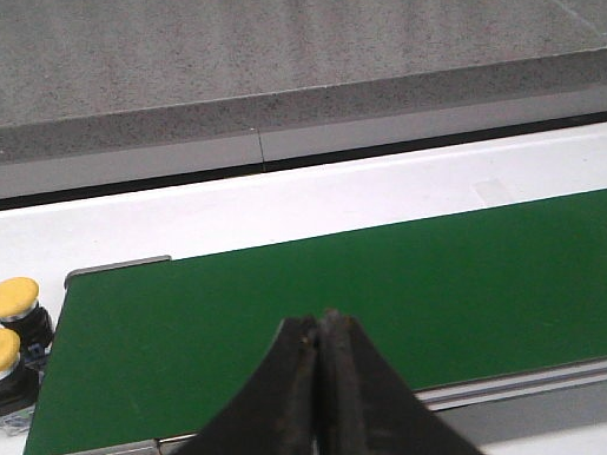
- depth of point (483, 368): 34.2 centimetres
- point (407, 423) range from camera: 7.6 centimetres
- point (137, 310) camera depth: 40.7 centimetres
